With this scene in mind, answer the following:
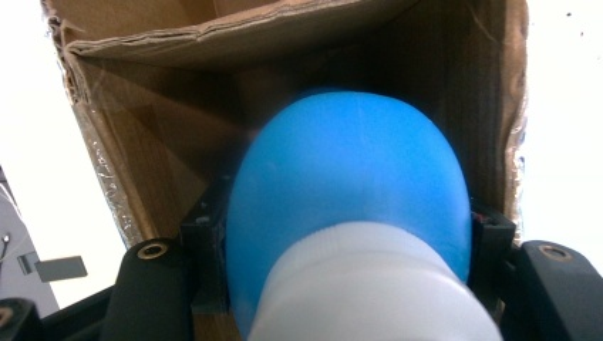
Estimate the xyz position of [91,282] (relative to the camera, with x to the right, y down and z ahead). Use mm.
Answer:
(-203, 107, 297)

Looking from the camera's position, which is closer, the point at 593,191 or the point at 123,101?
the point at 123,101

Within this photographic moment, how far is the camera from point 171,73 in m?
0.11

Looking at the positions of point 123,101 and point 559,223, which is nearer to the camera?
point 123,101

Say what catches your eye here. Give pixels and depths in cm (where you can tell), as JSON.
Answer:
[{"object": "blue bottle", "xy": [349, 192], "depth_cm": 6.6}, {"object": "white cap", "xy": [377, 291]}]

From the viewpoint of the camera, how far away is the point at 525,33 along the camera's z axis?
2.60 inches

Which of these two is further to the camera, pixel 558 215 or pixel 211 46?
pixel 558 215

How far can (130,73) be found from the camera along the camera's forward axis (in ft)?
0.28

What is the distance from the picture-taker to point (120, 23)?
0.09 metres

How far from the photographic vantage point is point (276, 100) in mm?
224

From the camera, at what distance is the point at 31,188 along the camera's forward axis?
27.2cm

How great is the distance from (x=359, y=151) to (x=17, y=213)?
14.09 inches

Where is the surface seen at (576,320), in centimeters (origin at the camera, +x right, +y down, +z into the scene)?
(4.5, 2.5, 5.0)

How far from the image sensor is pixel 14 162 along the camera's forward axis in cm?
26.7

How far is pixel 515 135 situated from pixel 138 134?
0.10 meters

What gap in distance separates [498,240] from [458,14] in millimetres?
58

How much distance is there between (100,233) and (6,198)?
10.3cm

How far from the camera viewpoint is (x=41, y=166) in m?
0.27
